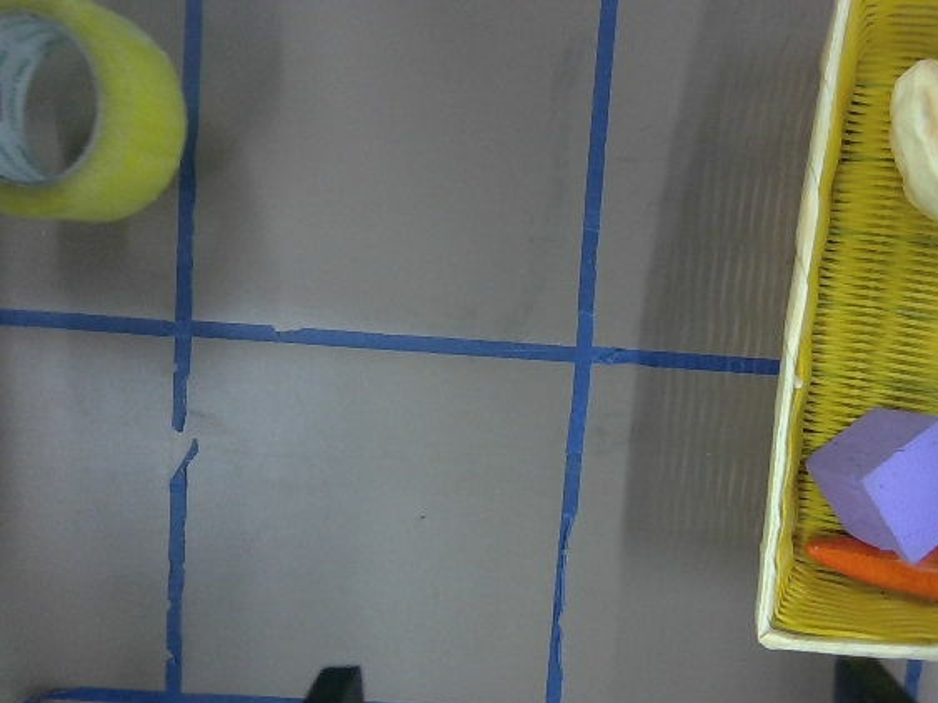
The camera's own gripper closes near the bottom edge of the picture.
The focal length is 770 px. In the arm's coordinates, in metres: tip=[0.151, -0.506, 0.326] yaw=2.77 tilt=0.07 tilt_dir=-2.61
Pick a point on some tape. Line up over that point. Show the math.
Tape: pixel (127, 162)
Where the gripper would land: (536, 472)
Error right in the image ≈ -0.204 m
Error up in the image ≈ 0.172 m
Image right, in the arm's axes = (cos(yaw), sin(yaw)) = (cos(2.77), sin(2.77)) = (-0.932, 0.363)
Image up, in the arm's axes = (-sin(yaw), cos(yaw)) = (-0.363, -0.932)
Move = error right · image right + error up · image up = -0.204 · (-0.932, 0.363) + 0.172 · (-0.363, -0.932) = (0.128, -0.234) m
Target = tip + move = (0.151, -0.506) + (0.128, -0.234) = (0.279, -0.740) m
Length of the move = √(0.128² + (-0.234)²) = 0.267 m
Lined up to begin with (within 0.02 m)? 0.267 ≥ 0.02, so no
